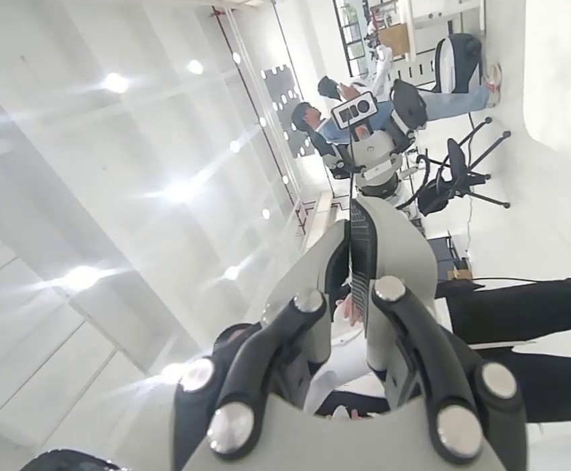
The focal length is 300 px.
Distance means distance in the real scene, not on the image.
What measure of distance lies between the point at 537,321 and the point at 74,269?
4.500 meters

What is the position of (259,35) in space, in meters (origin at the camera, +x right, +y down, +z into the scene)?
(-0.508, -4.429, 6.549)

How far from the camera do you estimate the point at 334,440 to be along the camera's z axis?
0.059 meters

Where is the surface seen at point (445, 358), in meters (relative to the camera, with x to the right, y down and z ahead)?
(0.037, 0.029, 0.065)

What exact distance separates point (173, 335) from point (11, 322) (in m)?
1.696

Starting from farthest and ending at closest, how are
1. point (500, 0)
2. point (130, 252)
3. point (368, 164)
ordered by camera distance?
1. point (130, 252)
2. point (500, 0)
3. point (368, 164)

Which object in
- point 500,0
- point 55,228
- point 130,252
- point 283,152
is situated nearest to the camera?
point 500,0

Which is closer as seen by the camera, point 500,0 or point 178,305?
point 500,0

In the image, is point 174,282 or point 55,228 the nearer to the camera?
point 55,228

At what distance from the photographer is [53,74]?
409.4cm

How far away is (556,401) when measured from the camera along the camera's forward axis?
69.5cm

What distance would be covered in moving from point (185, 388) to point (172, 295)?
16.234 ft

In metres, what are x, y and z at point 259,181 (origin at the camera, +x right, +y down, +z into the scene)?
(-0.451, -1.137, 6.398)

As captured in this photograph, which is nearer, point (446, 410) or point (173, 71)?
point (446, 410)

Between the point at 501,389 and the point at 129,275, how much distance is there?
4766 mm

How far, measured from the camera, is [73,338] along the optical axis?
395.7 cm

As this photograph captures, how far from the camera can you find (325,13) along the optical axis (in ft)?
19.400

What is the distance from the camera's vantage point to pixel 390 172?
0.366 m

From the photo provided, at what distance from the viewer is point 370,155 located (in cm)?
34.9

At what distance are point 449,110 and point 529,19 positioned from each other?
7.436ft

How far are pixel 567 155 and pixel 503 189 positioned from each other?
2.520m

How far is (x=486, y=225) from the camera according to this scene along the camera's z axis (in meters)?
2.974

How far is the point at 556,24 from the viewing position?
13.08 inches
